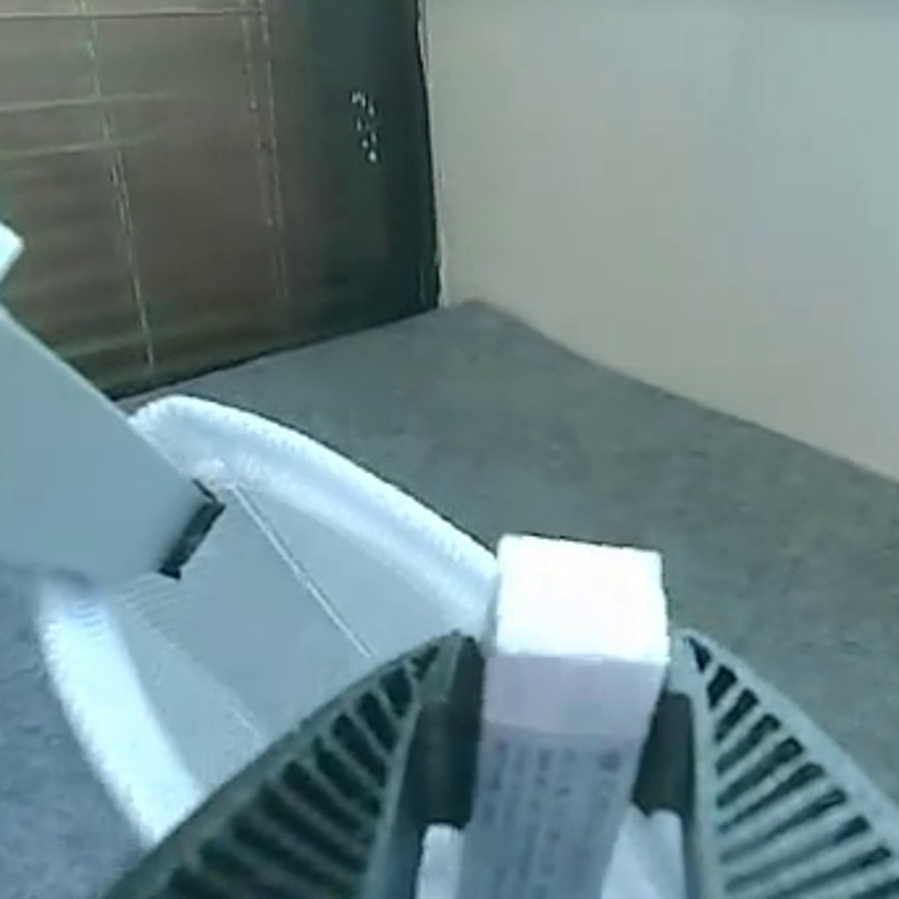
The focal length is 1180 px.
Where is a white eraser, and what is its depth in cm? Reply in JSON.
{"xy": [574, 608], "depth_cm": 12.0}
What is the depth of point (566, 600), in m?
0.120
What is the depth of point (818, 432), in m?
0.644
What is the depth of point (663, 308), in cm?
70.5
